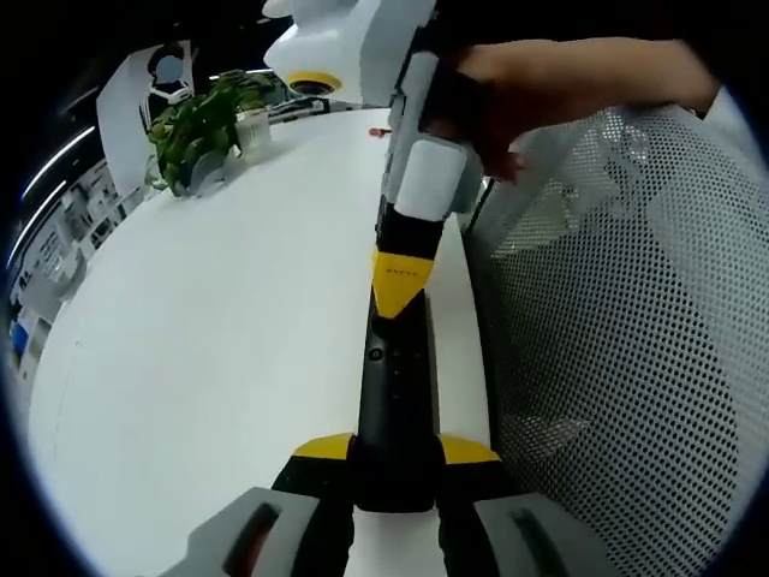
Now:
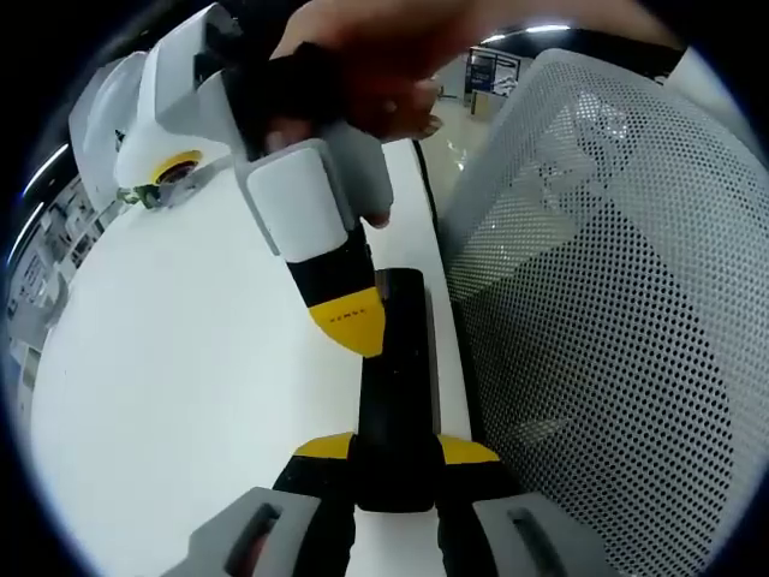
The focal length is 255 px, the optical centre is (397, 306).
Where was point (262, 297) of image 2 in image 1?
[292, 286]
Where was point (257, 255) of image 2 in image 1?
[289, 248]
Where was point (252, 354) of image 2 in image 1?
[279, 338]
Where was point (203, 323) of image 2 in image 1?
[230, 307]
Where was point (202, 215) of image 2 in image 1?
[232, 207]
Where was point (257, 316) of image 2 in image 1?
[286, 304]
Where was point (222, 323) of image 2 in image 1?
[250, 308]
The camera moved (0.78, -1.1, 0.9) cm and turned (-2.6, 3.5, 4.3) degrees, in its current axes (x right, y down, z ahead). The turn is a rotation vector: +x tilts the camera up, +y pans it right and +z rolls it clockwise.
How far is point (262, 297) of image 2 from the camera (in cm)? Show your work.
In image 1: (292, 286)
Lens distortion: too large to triangulate
Depth ≈ 18.8 cm
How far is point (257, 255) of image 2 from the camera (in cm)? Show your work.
In image 1: (289, 248)
Lens distortion: too large to triangulate
Depth ≈ 22.0 cm
